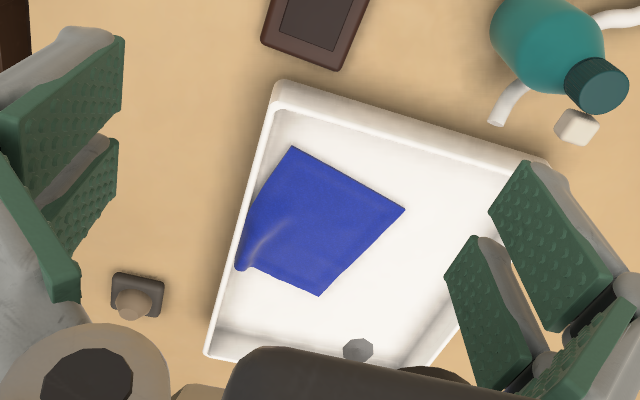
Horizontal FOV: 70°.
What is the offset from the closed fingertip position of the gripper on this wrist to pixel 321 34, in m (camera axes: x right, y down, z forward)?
(0.004, -0.148, 0.291)

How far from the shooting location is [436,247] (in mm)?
593

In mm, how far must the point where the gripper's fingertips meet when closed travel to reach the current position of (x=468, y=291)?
59

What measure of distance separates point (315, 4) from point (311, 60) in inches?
2.07

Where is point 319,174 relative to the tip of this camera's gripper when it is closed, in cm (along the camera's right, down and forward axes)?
(0.2, -2.3, 38.9)

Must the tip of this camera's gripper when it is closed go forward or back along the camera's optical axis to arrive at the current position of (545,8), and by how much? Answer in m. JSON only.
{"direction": "forward", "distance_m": 0.226}

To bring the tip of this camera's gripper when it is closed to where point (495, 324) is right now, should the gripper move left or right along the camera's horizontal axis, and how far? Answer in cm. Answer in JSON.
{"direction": "right", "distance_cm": 5.0}

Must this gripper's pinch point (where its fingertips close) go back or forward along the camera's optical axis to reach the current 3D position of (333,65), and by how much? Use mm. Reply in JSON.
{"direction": "forward", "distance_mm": 311}

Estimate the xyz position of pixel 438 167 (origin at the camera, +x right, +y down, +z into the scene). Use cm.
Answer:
(13.5, -3.7, 52.0)

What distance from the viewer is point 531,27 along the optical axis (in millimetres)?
356

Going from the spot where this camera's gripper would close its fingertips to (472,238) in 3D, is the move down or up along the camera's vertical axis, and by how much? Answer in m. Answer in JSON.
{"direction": "down", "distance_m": 0.019}

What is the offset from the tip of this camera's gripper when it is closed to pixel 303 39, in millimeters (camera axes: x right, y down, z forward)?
(-13, -144, 294)

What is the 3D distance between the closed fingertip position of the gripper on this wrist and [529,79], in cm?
29.9

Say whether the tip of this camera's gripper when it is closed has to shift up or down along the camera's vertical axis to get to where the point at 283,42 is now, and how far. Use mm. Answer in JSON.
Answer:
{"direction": "up", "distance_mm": 143}

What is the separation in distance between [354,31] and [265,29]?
0.273ft

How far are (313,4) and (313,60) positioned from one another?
0.052m

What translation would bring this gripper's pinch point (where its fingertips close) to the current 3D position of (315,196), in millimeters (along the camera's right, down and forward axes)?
(-3, 2, 408)

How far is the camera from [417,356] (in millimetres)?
692

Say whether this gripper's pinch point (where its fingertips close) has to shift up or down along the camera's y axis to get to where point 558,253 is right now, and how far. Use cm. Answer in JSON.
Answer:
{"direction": "down", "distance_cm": 1.9}

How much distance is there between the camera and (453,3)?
423 millimetres
